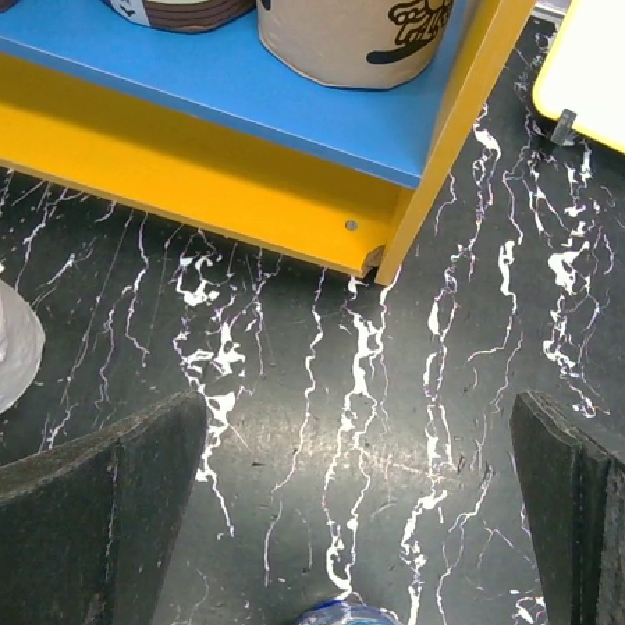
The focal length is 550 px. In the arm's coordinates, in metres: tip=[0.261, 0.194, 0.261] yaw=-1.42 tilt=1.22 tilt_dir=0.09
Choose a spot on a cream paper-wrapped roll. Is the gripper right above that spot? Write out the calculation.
Cream paper-wrapped roll: at (341, 42)
Spot straight below the gripper: (314, 480)
Error right in the image ≈ -0.002 m
Error up in the image ≈ 0.198 m
Image right, in the arm's axes = (cos(yaw), sin(yaw)) = (cos(-1.42), sin(-1.42)) = (0.150, -0.989)
Image up, in the arm's axes = (-sin(yaw), cos(yaw)) = (0.989, 0.150)
Move = error right * image right + error up * image up = -0.002 * (0.150, -0.989) + 0.198 * (0.989, 0.150) = (0.196, 0.032) m
Goal = tip + move = (0.261, 0.194) + (0.196, 0.032) = (0.457, 0.226) m
Distance to move = sqrt(0.196^2 + 0.032^2) = 0.199 m
Lined up (within 0.02 m)? 0.199 >= 0.02, so no
